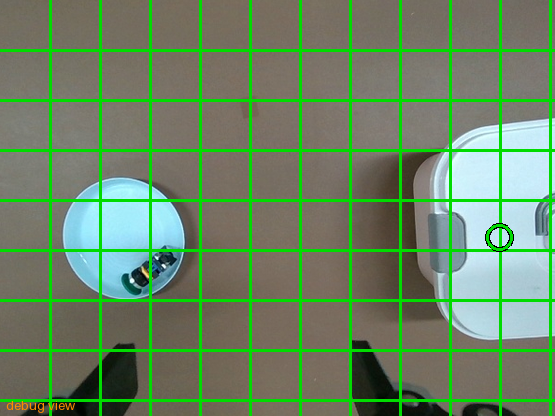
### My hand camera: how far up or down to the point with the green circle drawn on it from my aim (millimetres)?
15 millimetres up

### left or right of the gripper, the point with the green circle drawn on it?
right

